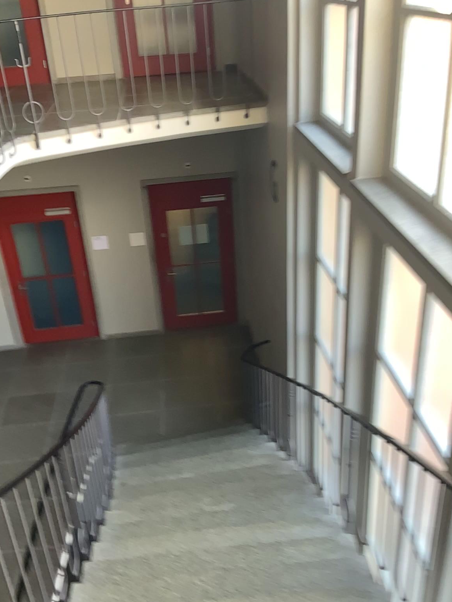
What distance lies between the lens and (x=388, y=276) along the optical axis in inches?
150

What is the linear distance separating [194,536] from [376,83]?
293 cm

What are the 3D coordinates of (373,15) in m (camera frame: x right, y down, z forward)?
(0.78, -1.50, 3.36)

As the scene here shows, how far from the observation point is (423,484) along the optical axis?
102 inches

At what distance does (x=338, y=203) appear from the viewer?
4.26 meters

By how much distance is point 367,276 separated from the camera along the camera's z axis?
4.02 m

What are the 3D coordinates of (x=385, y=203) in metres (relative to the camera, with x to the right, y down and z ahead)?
(0.84, -0.51, 3.34)

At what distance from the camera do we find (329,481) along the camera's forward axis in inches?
178

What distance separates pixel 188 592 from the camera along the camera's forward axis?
10.5 ft

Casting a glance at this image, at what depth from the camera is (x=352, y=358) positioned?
437cm

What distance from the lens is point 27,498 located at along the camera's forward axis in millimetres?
2774

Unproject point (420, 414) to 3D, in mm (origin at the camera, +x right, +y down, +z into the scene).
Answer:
(1064, 619, 3453)

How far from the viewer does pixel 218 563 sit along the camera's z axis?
11.7ft

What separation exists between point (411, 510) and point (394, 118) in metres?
2.15

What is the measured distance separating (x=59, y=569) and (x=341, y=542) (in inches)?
64.2

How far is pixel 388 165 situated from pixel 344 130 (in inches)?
37.7
